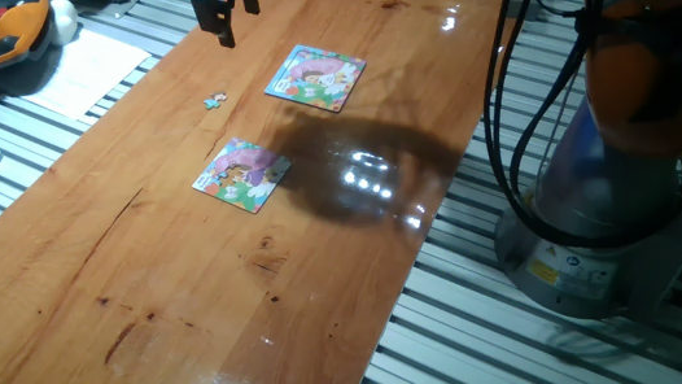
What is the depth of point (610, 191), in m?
0.653
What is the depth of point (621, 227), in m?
0.653
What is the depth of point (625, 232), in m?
0.656
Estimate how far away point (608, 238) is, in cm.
66.6
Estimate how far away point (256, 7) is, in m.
0.846
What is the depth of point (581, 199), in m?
0.665
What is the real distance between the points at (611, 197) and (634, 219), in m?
0.034
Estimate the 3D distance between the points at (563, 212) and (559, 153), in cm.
6.8
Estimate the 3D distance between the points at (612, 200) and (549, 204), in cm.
7.1
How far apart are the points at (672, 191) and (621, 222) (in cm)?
6.4
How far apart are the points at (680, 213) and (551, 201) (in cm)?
13.5
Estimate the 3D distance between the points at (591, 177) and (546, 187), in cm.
5.5
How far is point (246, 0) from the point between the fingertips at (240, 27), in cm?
4.1
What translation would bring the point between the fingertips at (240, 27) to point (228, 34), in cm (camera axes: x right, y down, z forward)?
-1.0, 1.8, -4.4
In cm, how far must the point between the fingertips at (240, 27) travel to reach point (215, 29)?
8.6
